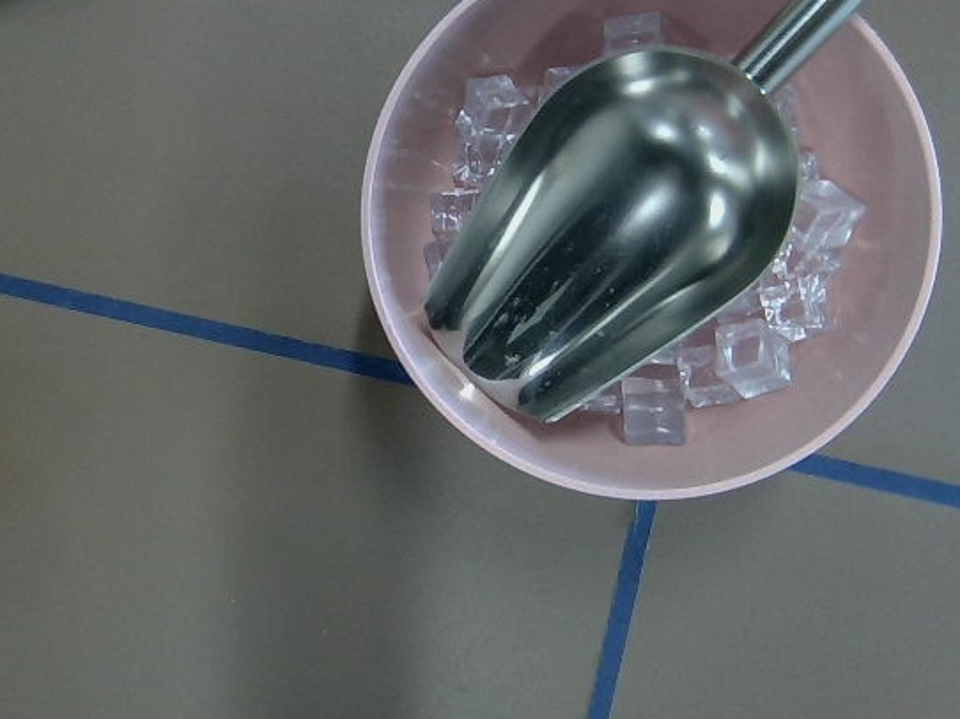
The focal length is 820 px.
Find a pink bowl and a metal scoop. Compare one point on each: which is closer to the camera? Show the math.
Pink bowl: pixel (530, 22), depth ≈ 32.6 cm
Metal scoop: pixel (640, 204), depth ≈ 28.9 cm
Compare the depths: 28.9 < 32.6
Closer: metal scoop
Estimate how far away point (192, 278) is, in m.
0.399
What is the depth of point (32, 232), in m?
0.405
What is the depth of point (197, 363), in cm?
39.8
